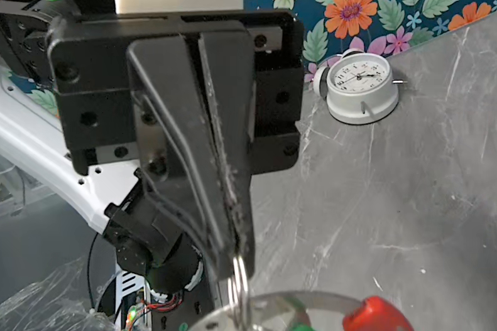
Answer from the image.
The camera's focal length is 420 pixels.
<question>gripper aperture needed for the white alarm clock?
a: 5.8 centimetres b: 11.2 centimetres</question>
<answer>b</answer>
